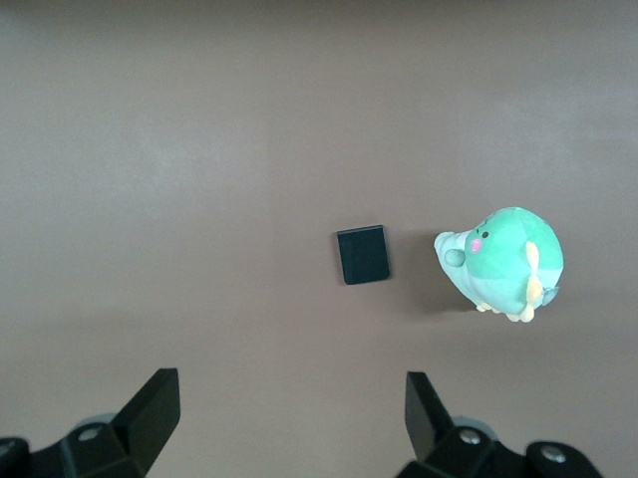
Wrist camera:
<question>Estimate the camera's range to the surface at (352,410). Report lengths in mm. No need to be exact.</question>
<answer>629 mm</answer>
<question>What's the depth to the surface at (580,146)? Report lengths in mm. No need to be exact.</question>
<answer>581 mm</answer>
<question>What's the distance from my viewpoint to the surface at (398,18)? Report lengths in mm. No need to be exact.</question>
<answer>574 mm</answer>
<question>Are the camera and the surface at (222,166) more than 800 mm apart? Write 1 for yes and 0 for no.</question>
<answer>0</answer>
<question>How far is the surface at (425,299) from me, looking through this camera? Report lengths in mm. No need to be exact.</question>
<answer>610 mm</answer>
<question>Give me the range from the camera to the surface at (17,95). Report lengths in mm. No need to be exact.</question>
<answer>604 mm</answer>
